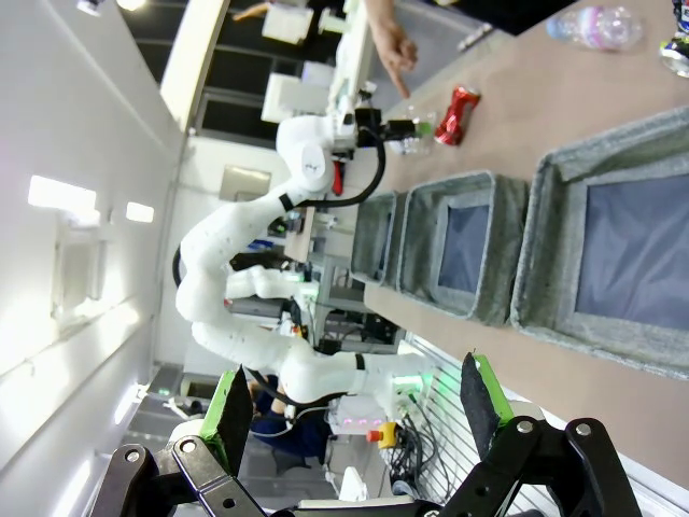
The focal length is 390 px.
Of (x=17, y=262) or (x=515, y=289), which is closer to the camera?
(x=515, y=289)

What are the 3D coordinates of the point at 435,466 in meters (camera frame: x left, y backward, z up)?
(-0.238, -0.906, -0.503)

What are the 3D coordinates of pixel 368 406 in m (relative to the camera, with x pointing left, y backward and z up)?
(-0.082, -1.175, -0.422)

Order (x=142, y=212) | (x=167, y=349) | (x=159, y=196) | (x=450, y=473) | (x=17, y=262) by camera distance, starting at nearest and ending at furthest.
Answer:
(x=450, y=473) → (x=17, y=262) → (x=142, y=212) → (x=159, y=196) → (x=167, y=349)

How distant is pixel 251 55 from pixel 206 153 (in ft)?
5.71

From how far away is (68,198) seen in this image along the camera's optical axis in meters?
2.48

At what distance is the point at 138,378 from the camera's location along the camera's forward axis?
4906 millimetres

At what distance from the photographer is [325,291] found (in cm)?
250.2

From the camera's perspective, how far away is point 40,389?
205.9 cm

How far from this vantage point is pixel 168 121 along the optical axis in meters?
5.04

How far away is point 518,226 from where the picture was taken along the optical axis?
0.53 metres

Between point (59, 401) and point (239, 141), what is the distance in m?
4.46

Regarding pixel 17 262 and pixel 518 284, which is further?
pixel 17 262

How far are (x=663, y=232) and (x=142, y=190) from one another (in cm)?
516.3

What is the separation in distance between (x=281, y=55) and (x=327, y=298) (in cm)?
407.6

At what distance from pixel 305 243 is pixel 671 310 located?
8.366 feet

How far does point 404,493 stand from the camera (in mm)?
958

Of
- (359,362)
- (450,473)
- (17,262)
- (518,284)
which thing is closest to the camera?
(518,284)

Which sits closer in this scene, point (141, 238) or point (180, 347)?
point (141, 238)

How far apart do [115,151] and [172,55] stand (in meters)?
2.04

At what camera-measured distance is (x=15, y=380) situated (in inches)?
68.38

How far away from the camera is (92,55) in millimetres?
2327

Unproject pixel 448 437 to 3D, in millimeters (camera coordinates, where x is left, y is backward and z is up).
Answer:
(-258, -880, -408)
